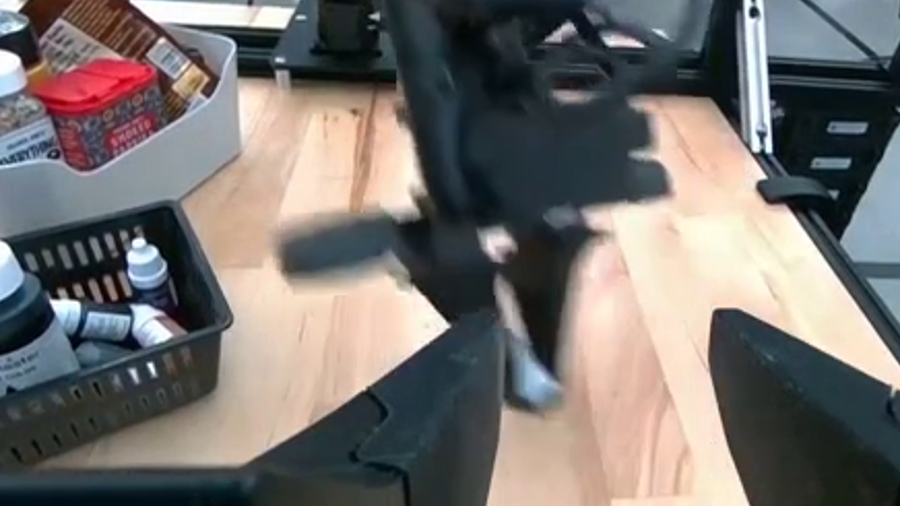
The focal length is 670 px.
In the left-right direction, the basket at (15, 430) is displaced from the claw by 23 cm to the left.
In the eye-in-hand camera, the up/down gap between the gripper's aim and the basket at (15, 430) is 11 cm down.
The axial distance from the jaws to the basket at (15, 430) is 13 cm.
